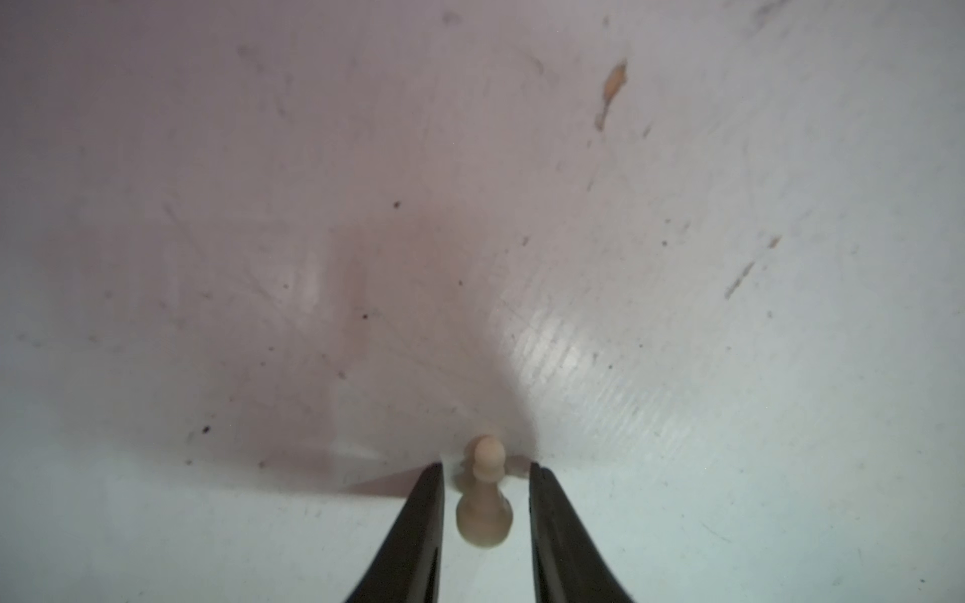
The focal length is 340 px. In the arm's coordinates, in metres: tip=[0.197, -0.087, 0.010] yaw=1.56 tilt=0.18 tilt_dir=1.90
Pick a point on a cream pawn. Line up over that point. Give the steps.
Cream pawn: pixel (483, 504)
Going straight down, the gripper lands at: (484, 486)
Gap right in the picture ≈ -0.001 m
Gap up in the picture ≈ -0.005 m
Picture right, in the arm's axes = (cos(yaw), sin(yaw)) = (cos(1.56), sin(1.56)) = (0.011, 1.000)
Picture up, in the arm's axes = (-sin(yaw), cos(yaw)) = (-1.000, 0.011)
Move = gap right × picture right + gap up × picture up = -0.001 × (0.011, 1.000) + (-0.005) × (-1.000, 0.011) = (0.005, -0.001) m
Goal = tip + move = (0.197, -0.087) + (0.005, -0.001) = (0.202, -0.088) m
Distance to move = √(0.005² + (-0.001)²) = 0.005 m
Lined up already (within 0.02 m)? 0.005 < 0.02, so yes
